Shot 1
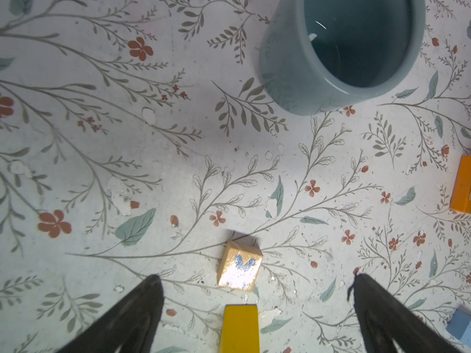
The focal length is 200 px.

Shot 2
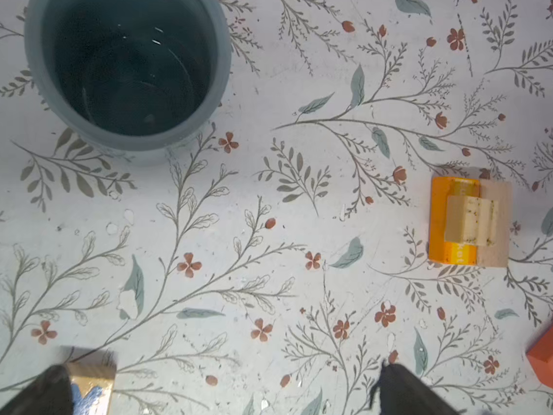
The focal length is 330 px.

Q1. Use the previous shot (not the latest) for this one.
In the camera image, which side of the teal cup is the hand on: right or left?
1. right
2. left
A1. 2

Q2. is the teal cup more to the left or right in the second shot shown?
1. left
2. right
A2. 1

